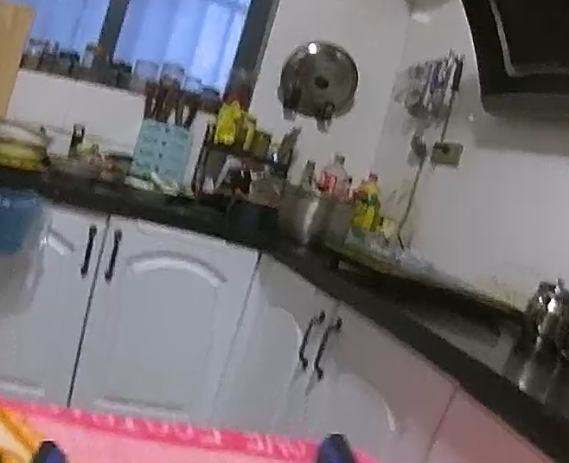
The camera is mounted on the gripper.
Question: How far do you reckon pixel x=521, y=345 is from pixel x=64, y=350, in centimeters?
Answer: Roughly 110.4cm.

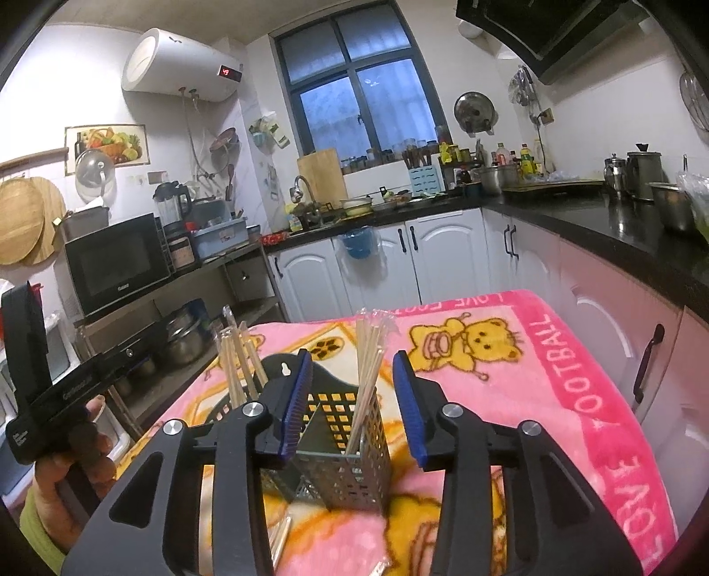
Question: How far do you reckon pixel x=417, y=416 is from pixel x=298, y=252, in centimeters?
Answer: Roughly 155.0cm.

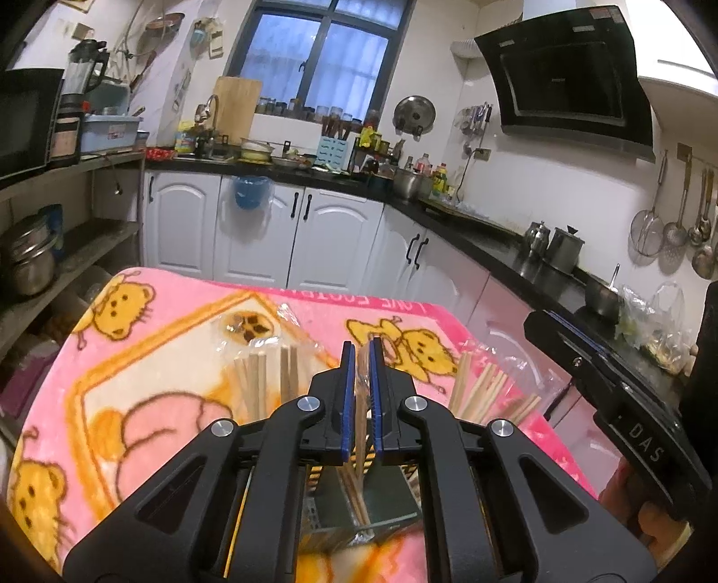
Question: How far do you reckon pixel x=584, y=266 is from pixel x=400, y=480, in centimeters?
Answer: Roughly 111.4cm.

